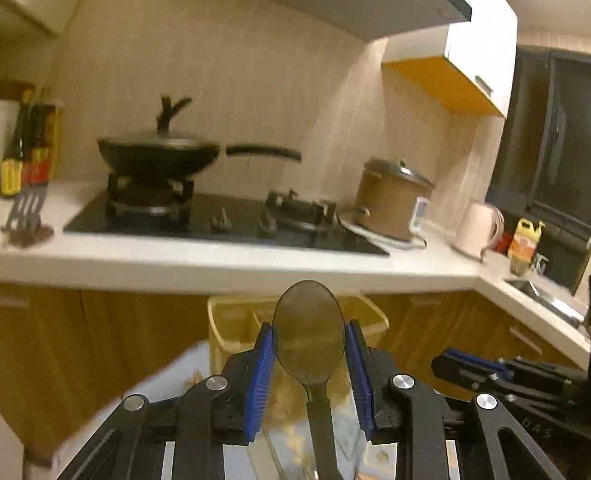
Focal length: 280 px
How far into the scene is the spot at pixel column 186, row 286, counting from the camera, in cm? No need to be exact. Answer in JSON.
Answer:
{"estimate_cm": 40}
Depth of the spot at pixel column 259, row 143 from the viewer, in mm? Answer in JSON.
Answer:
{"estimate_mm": 948}
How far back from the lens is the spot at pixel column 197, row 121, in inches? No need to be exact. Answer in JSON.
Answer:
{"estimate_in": 33}
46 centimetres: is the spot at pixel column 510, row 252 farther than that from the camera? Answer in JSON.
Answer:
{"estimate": true}
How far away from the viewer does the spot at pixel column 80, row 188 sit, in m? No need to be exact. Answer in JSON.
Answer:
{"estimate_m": 0.63}
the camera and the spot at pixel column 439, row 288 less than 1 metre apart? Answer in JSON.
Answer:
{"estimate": true}
